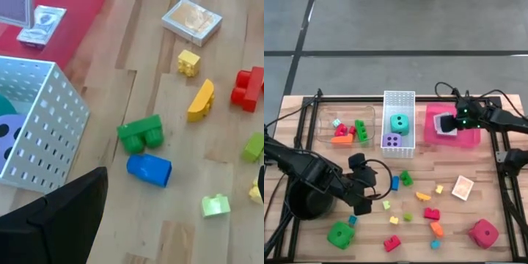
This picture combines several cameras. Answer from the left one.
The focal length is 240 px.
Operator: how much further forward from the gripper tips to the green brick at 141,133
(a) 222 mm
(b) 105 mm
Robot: a
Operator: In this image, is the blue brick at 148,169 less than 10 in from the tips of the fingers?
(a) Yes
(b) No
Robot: a
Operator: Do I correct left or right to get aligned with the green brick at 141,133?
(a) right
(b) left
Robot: b
